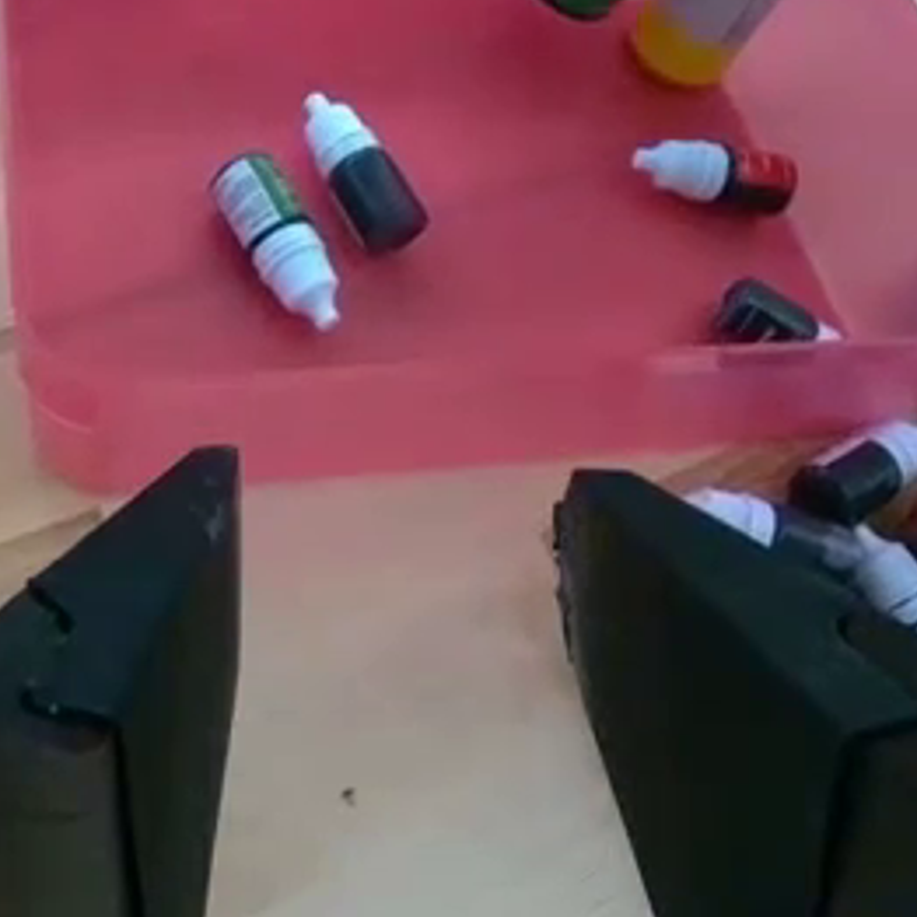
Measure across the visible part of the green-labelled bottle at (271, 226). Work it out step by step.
True span: about 4.8 cm
Edge pixels: (234, 163), (331, 325)
Apparent span = sqrt((331 - 234)^2 + (325 - 163)^2) = 189 px
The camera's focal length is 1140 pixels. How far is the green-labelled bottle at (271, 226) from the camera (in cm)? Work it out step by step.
Depth = focal length * true span / apparent span = 1140 * 4.8 / 189 = 29.0 cm
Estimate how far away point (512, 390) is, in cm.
25.4
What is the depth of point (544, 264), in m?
0.32
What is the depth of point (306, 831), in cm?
22.5
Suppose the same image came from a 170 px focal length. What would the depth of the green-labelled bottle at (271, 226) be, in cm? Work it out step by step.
Depth = focal length * true span / apparent span = 170 * 4.8 / 189 = 4.3 cm
